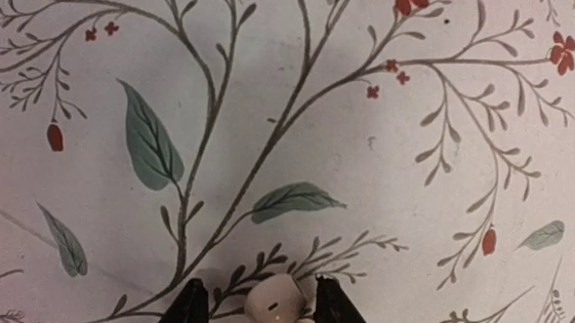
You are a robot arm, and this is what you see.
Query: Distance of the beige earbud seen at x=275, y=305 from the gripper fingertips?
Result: Estimated at 7 millimeters.
